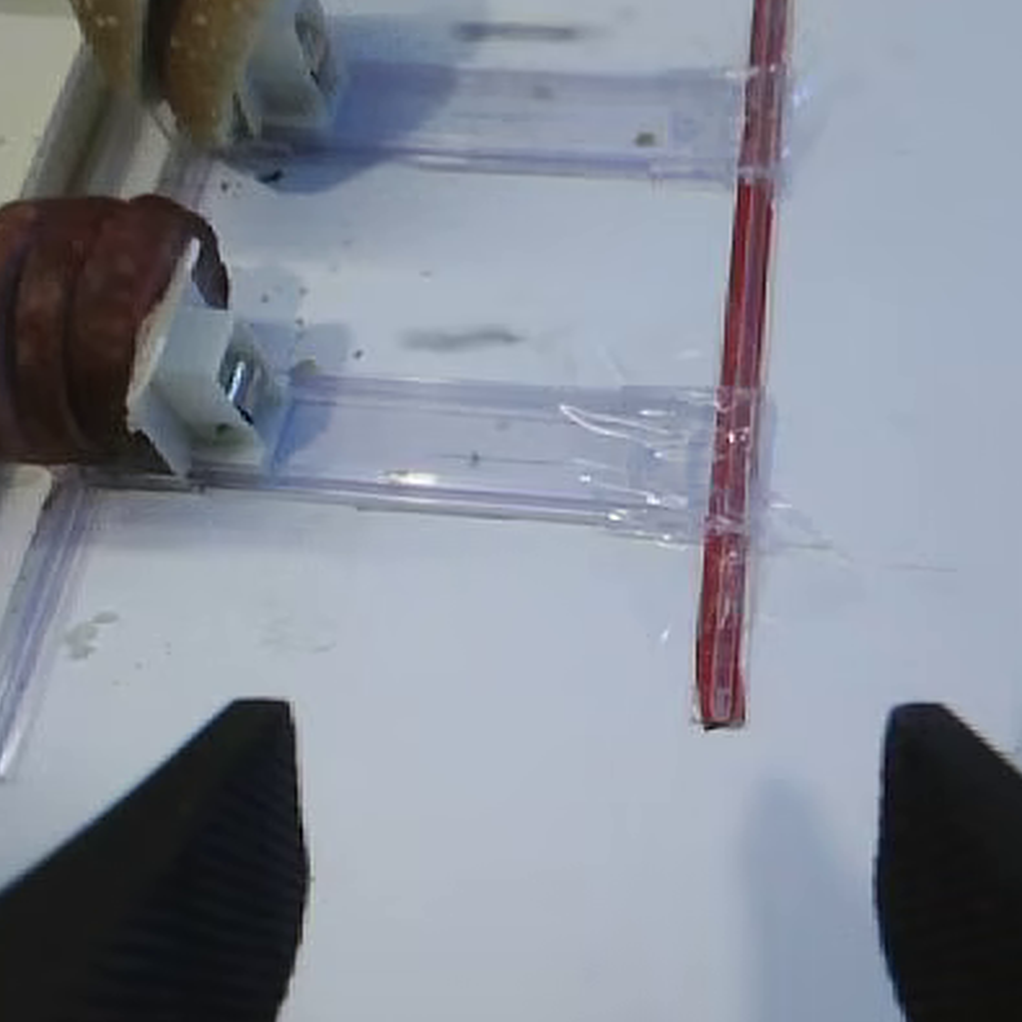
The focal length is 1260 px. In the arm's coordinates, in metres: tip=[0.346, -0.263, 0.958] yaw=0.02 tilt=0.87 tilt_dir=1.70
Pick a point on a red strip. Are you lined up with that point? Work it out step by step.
Red strip: pixel (725, 586)
Going straight down, the gripper lands at: (677, 974)
Offset right in the picture ≈ 0.015 m
Offset up in the picture ≈ 0.085 m
Picture right, in the arm's axes = (cos(yaw), sin(yaw)) = (cos(0.02), sin(0.02)) = (1.000, 0.020)
Picture up, in the arm's axes = (-sin(yaw), cos(yaw)) = (-0.020, 1.000)
Move = offset right × picture right + offset up × picture up = 0.015 × (1.000, 0.020) + 0.085 × (-0.020, 1.000) = (0.013, 0.085) m
New position = tip + move = (0.346, -0.263) + (0.013, 0.085) = (0.359, -0.178) m
Distance to move = √(0.013² + 0.085²) = 0.086 m
Lined up (within 0.02 m)? 0.086 ≥ 0.02, so no
